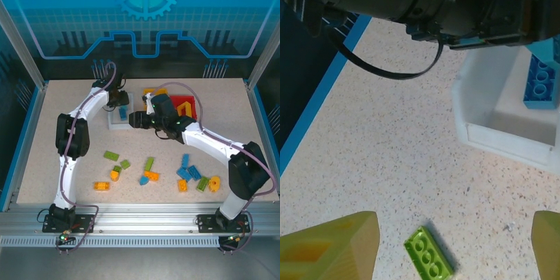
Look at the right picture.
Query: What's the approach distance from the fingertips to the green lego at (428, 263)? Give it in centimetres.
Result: 12 cm
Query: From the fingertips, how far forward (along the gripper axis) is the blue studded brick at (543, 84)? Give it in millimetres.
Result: 207 mm
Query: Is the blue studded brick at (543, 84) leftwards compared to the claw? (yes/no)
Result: no
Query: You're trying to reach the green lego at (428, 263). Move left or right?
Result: left
